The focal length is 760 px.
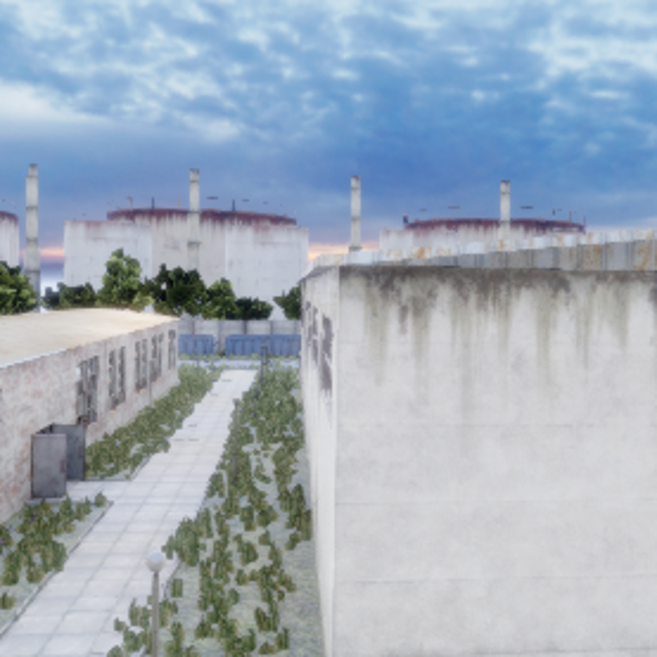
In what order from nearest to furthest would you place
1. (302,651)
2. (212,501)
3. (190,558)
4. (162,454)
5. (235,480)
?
(302,651)
(190,558)
(212,501)
(235,480)
(162,454)

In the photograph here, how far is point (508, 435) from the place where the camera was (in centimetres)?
1305

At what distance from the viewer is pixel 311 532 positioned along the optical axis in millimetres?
23669

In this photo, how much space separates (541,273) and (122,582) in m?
13.6

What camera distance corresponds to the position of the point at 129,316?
5483cm

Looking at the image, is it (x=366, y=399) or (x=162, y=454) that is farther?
(x=162, y=454)

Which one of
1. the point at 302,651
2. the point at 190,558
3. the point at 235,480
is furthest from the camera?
the point at 235,480

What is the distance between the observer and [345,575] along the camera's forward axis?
13.1 m

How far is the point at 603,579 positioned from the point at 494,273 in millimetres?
5763

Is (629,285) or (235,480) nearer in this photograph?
(629,285)

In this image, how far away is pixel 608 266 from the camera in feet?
42.6

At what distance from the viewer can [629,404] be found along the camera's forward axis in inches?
517

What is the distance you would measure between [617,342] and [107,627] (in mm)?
12577

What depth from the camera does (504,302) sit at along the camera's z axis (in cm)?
1293

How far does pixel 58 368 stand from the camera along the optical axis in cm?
3017

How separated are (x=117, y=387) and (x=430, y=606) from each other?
30.1m

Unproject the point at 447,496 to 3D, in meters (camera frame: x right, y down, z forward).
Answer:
(2.07, 2.90, 13.06)

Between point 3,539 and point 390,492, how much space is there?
1497cm

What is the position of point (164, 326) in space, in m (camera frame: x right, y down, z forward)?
(-11.49, -0.18, 54.93)

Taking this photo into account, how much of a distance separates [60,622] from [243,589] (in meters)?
4.26

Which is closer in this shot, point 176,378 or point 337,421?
point 337,421

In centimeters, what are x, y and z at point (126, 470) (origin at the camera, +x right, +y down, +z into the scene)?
(-814, 581, 3183)

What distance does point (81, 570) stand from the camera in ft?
68.3
